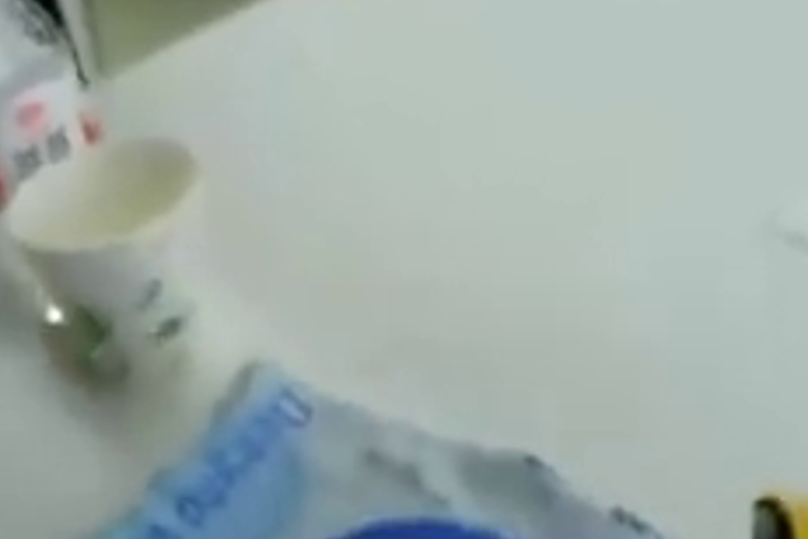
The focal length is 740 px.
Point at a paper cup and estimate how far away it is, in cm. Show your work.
Pixel: (103, 215)
Endpoints: (100, 145), (105, 369)
Size in pixels = √((105 − 100)² + (369 − 145)²) = 224 px
Real size ≈ 8.5 cm
Depth = focal length × real size ÷ size in pixels = 740 × 8.5 ÷ 224 = 28.1 cm
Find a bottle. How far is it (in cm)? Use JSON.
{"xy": [15, 113], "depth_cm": 26.1}
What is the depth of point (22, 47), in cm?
25.9
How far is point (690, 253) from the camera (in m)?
0.29
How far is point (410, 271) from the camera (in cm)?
31.7
